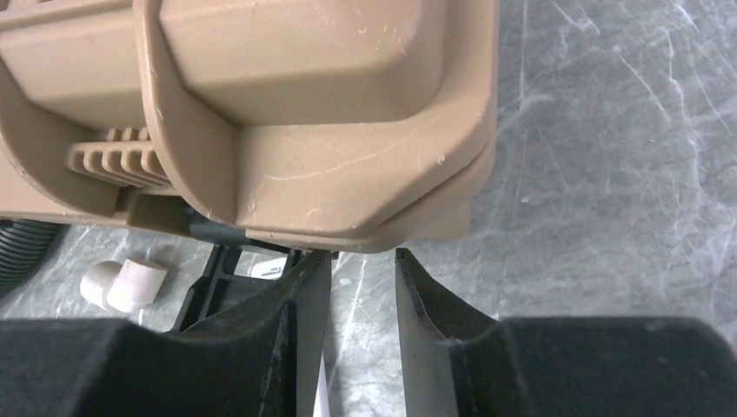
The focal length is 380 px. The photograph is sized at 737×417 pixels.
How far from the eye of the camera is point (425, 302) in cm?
8.8

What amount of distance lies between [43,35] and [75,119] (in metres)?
0.03

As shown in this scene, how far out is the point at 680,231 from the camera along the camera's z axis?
0.23 m

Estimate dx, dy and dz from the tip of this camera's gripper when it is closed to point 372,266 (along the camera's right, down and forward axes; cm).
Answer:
(0.4, 2.6, 13.2)

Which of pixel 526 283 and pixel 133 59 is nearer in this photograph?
pixel 133 59

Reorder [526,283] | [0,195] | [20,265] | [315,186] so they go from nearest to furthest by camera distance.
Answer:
[315,186], [0,195], [526,283], [20,265]

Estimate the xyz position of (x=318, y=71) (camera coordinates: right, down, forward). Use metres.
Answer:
(-0.011, -0.026, 0.071)

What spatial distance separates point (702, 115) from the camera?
0.24 meters

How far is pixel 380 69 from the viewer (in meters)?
0.07

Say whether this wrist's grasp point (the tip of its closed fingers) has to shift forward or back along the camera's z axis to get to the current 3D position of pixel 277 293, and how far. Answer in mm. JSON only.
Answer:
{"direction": "back", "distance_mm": 54}

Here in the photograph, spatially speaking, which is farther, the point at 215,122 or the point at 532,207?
the point at 532,207

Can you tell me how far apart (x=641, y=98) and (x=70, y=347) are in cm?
31.2

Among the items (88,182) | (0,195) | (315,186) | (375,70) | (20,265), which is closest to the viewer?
(375,70)

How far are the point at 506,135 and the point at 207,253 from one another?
267 mm

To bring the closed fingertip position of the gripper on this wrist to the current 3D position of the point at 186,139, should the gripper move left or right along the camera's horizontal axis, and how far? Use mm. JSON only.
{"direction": "left", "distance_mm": 38}

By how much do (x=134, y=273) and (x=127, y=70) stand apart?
278 millimetres

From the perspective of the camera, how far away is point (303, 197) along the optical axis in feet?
0.31

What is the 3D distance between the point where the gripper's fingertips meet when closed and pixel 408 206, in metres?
0.06

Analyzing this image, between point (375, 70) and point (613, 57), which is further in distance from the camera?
point (613, 57)

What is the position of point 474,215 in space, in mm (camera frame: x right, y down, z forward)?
(70, 6, 267)

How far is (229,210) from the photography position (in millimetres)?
100

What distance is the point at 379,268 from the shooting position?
0.914 feet

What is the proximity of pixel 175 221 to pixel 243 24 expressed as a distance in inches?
3.79

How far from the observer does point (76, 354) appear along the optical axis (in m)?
0.03

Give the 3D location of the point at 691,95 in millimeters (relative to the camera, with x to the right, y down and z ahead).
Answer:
(205, -72, 242)

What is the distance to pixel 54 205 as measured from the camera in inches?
4.92

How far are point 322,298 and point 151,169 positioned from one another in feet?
0.21
